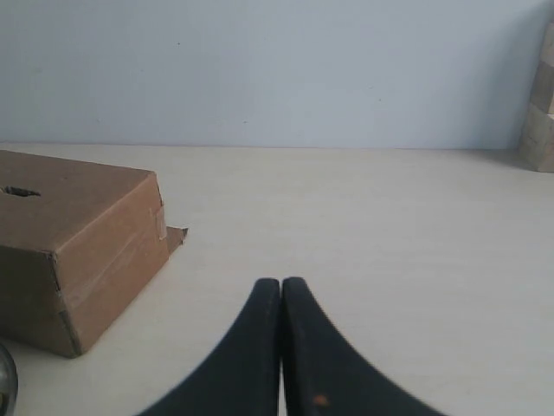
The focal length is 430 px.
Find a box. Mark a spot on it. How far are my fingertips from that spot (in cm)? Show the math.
Where the fingertips would meet: at (281, 312), depth ≈ 12.0 cm
Box: at (81, 251), depth ≈ 31.6 cm
Forward = object depth − fingertip depth = 31.6 − 12.0 = 19.6 cm
Right of the fingertips ≈ -14.4 cm
Down from the fingertips ≈ 1.0 cm
Total distance = √(forward² + right² + down²) = √(19.6² + (-14.4)² + 1.0²) = 24.3 cm
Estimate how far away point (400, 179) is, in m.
0.585
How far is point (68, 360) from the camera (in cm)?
34.1
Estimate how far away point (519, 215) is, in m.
0.503
